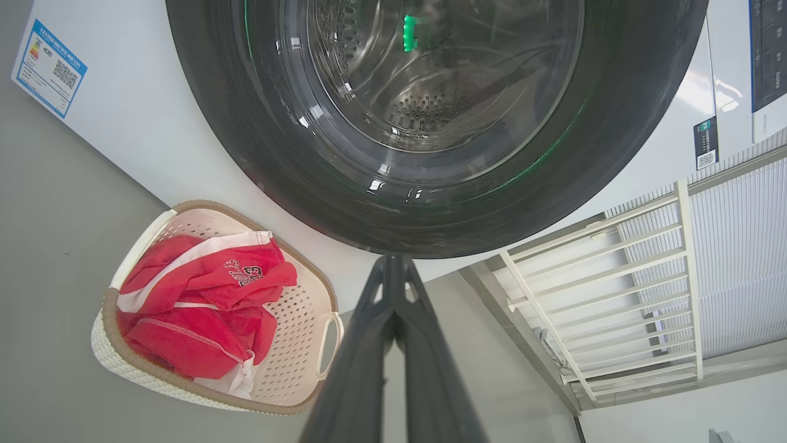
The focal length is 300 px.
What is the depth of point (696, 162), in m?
0.34
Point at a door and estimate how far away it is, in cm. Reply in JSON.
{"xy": [296, 154], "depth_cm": 35.4}
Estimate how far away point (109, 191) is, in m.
0.43
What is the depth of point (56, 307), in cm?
33.0
